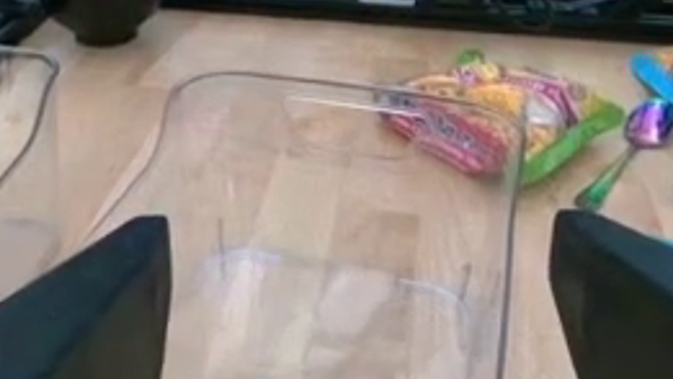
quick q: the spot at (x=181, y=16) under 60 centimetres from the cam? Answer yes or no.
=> No.
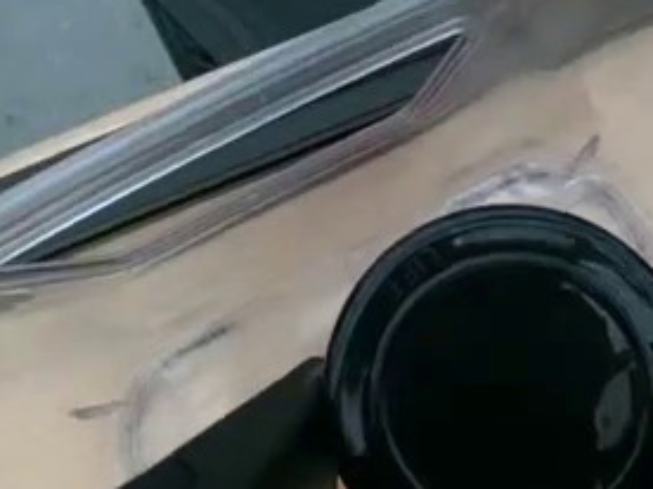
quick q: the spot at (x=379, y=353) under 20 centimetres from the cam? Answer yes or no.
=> Yes.
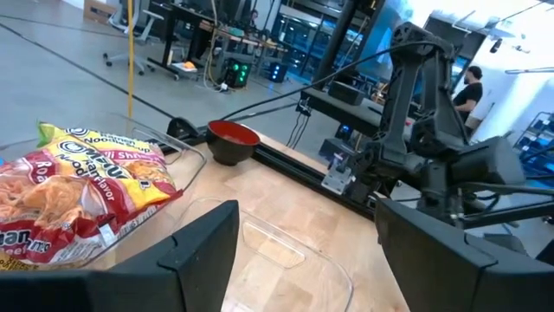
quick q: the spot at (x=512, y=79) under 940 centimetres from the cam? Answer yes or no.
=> Yes.
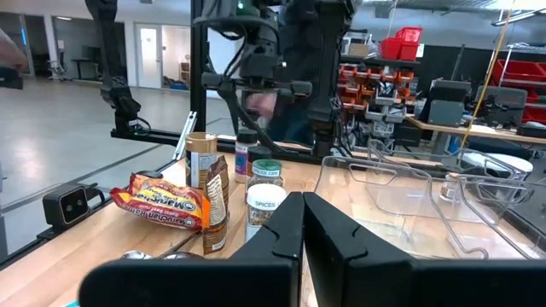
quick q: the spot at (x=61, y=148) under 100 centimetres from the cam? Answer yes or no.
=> No.
